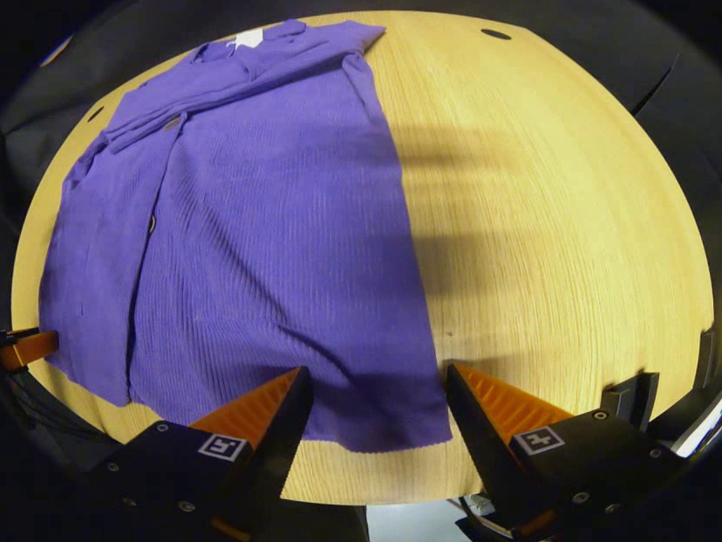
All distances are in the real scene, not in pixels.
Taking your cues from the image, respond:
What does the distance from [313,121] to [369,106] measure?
0.048m

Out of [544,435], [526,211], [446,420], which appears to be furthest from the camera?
[526,211]

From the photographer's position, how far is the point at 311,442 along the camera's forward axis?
0.457 feet

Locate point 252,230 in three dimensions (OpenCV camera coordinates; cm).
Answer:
(-6.7, -2.8, 16.3)

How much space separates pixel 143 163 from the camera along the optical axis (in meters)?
0.190

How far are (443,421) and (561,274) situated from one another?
5.18 inches

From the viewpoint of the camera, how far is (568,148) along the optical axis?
0.183 m

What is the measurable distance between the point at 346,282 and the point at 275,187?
8.7 centimetres

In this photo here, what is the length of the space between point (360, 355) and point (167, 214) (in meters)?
0.176

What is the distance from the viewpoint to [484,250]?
0.532 ft

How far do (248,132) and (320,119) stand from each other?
0.201 ft

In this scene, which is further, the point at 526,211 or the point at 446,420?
the point at 526,211

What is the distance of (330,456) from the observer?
0.136 m

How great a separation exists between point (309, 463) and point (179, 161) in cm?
27.3

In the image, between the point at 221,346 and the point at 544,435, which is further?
the point at 221,346

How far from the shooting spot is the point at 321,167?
17.6 centimetres

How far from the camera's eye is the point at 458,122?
0.633ft

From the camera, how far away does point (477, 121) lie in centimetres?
19.3

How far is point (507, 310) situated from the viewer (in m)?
0.152

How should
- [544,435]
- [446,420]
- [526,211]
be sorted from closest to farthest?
[544,435] < [446,420] < [526,211]

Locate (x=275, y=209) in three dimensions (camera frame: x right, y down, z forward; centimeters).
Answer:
(-5.4, -4.4, 16.7)

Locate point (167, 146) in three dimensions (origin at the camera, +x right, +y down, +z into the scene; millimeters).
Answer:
(-183, -130, 192)

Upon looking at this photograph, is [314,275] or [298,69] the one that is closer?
[314,275]
